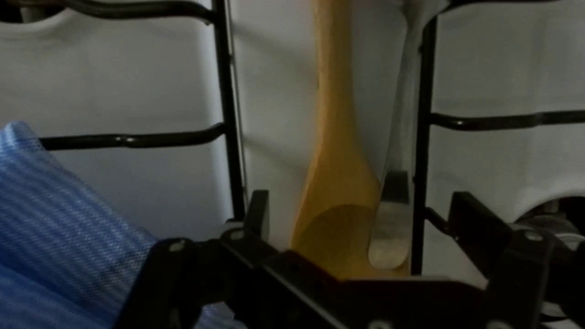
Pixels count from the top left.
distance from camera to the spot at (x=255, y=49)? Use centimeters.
17.5
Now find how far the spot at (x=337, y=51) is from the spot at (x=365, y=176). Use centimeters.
6.8
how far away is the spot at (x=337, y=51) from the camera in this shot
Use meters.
0.169
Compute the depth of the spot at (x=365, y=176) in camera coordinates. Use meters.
0.187
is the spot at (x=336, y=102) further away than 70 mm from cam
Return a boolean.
true
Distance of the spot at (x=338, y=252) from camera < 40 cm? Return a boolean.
true
